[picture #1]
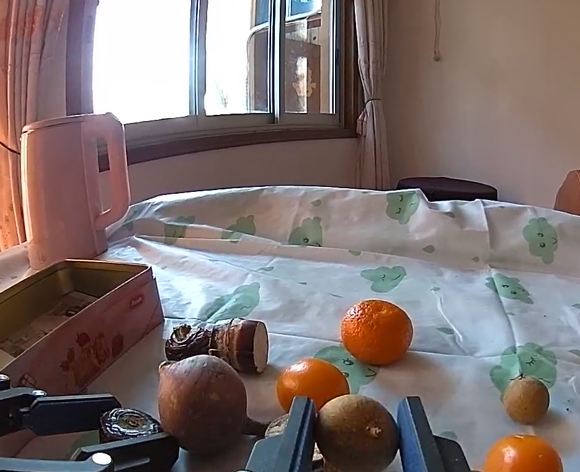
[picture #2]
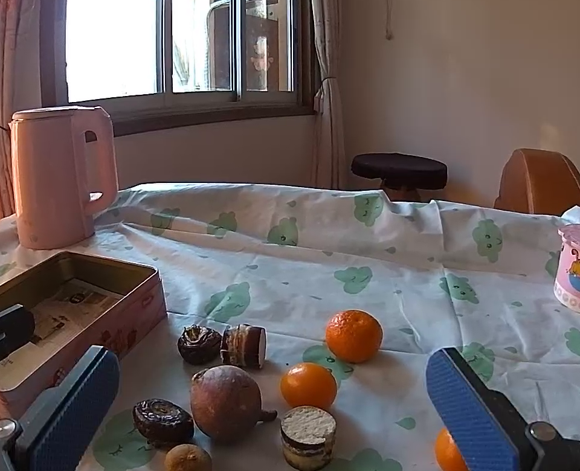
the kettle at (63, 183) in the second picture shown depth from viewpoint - 48.2 centimetres
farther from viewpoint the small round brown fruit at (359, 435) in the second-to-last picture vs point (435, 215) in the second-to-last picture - point (435, 215) in the second-to-last picture
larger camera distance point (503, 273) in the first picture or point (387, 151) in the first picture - point (387, 151) in the first picture
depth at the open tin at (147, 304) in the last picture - 31.5 centimetres
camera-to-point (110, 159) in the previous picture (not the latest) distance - 49.9 centimetres
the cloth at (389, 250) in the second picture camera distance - 47.5 centimetres
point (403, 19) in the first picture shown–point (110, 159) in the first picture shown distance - 253.5 centimetres
